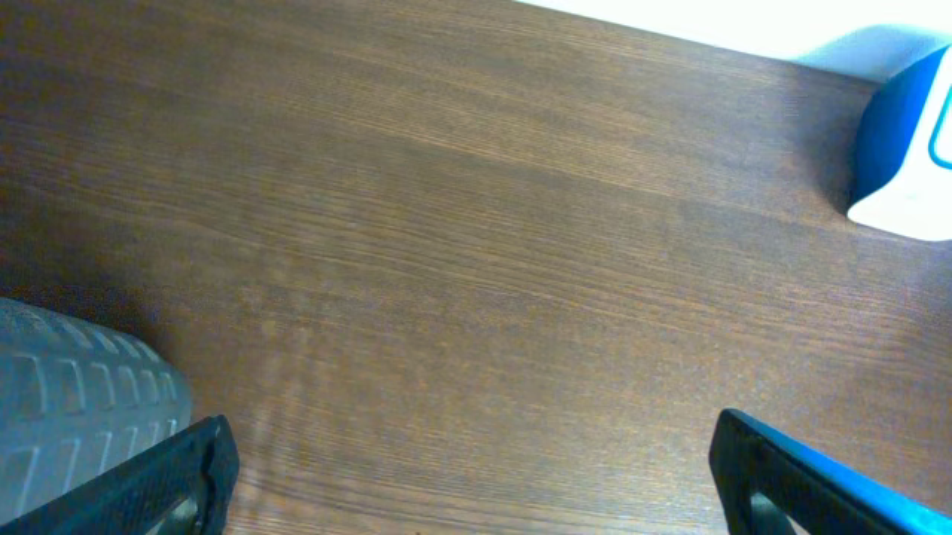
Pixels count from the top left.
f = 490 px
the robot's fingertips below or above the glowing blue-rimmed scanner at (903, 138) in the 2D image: below
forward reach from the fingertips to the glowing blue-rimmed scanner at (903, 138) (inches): 11
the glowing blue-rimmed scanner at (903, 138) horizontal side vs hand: right
